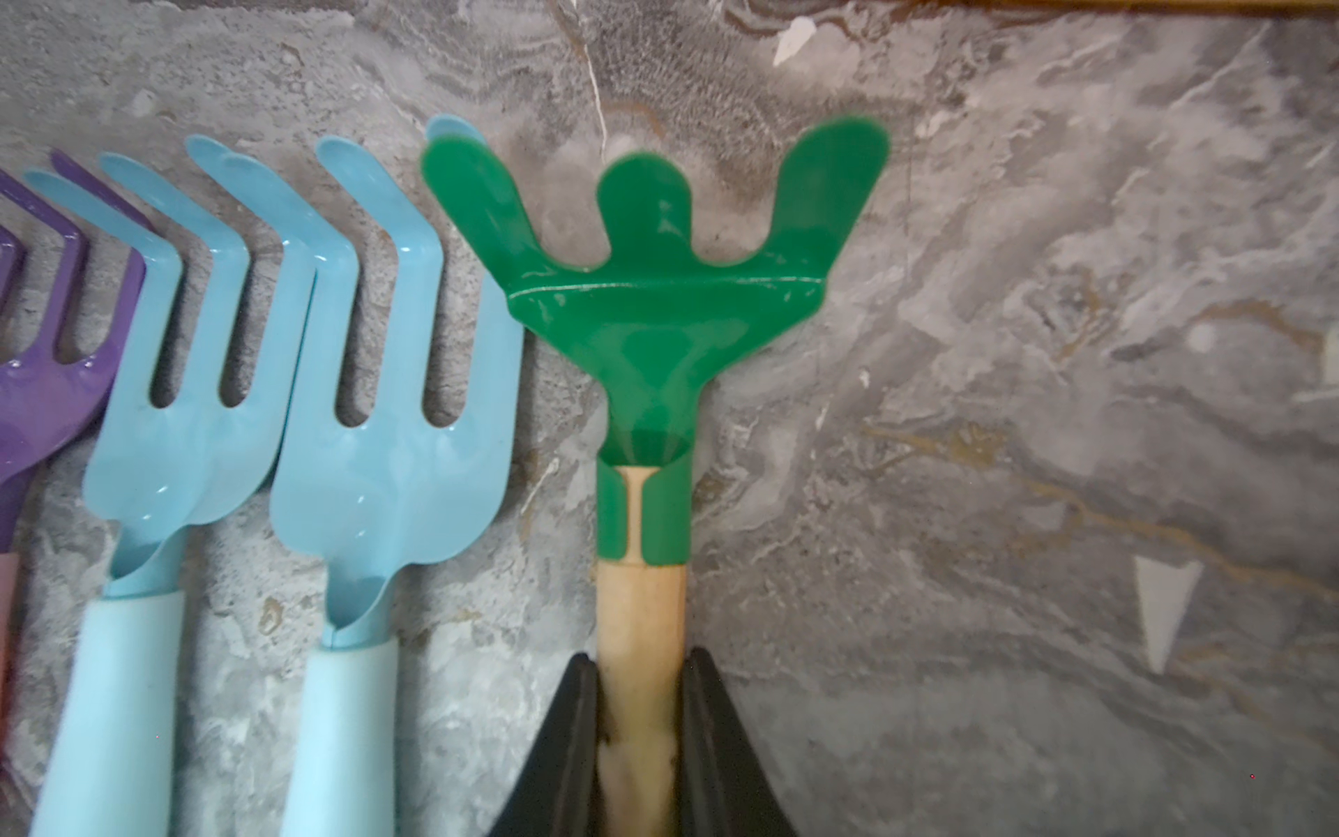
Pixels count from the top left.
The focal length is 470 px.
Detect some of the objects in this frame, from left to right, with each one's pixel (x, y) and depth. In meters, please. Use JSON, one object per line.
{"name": "light blue hand rake", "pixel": [160, 473], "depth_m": 0.129}
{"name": "light blue hand rake", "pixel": [393, 490], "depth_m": 0.113}

